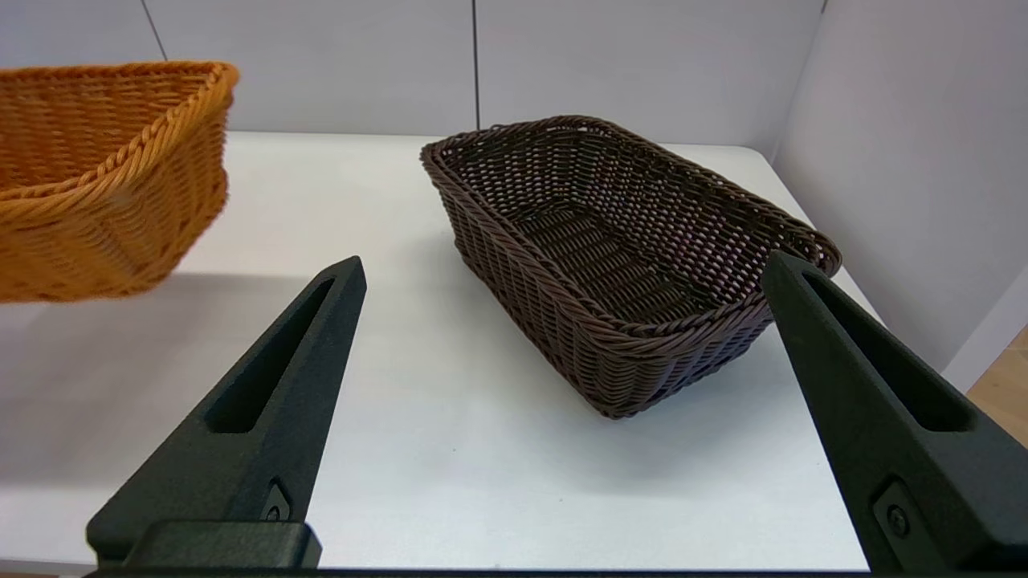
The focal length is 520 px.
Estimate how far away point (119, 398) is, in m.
0.342
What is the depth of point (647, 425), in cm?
32.4
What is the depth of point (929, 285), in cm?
40.1
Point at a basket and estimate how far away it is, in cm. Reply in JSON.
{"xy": [615, 242], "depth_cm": 47.0}
